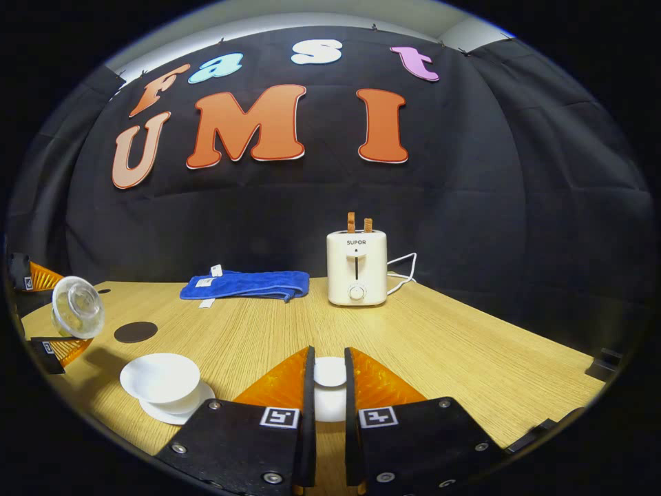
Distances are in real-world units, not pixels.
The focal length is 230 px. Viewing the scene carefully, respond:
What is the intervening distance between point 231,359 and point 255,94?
2.630ft

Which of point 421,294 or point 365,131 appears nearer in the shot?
point 421,294

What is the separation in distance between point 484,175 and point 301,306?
0.761 meters

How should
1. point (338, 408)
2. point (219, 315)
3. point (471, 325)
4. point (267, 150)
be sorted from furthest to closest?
point (267, 150)
point (219, 315)
point (471, 325)
point (338, 408)

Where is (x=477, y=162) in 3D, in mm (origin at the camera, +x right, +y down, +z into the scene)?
(530, -353, 608)

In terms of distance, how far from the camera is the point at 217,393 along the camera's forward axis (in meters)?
0.165

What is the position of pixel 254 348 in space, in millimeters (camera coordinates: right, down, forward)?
(-111, 168, 280)

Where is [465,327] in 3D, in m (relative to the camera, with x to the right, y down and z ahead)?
(0.230, 0.150, 0.300)

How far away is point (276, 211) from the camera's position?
634mm

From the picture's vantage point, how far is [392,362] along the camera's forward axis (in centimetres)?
23.9

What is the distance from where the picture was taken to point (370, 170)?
2.116 ft

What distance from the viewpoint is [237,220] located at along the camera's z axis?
0.621 metres

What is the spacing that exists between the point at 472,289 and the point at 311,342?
640 mm

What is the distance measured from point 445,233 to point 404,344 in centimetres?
57.6

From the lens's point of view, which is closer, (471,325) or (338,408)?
(338,408)

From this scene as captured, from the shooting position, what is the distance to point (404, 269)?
74.7 centimetres

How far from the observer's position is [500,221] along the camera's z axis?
58.6cm

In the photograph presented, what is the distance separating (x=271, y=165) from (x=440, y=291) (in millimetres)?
748

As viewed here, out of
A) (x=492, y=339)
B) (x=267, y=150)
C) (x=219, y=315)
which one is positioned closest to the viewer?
(x=492, y=339)

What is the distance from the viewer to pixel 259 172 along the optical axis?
1.958 ft

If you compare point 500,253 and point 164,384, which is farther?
point 500,253

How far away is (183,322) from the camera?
0.345 meters

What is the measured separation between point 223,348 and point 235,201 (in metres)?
0.486
